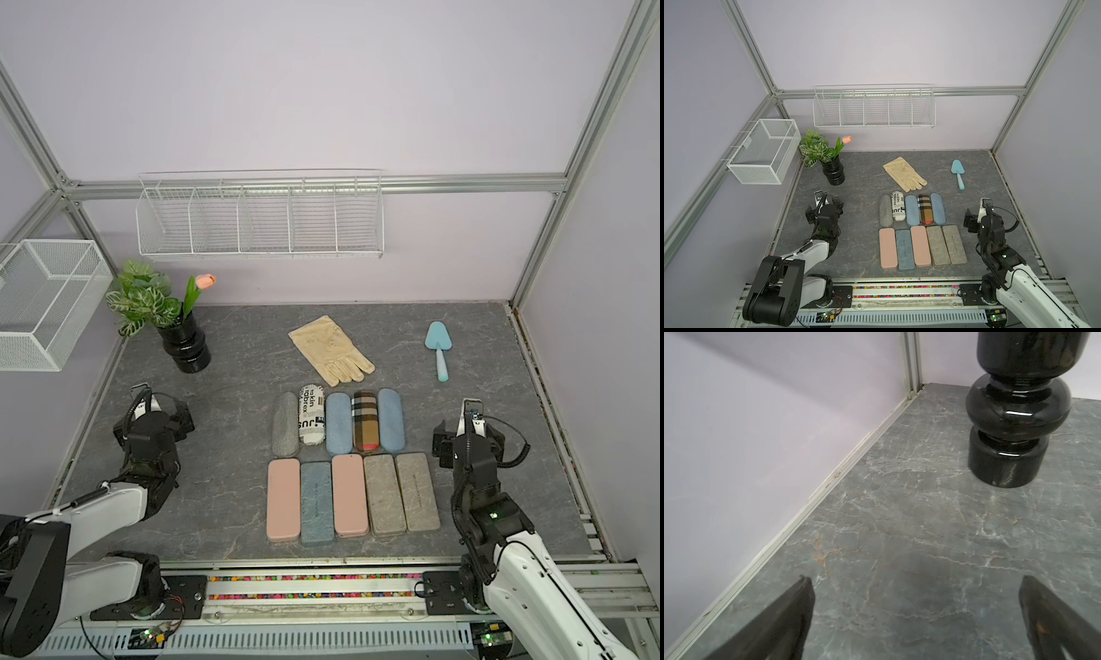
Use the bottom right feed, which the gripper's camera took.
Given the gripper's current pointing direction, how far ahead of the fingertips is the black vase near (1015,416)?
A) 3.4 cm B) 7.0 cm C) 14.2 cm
C) 14.2 cm
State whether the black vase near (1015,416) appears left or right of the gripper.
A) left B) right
B) right
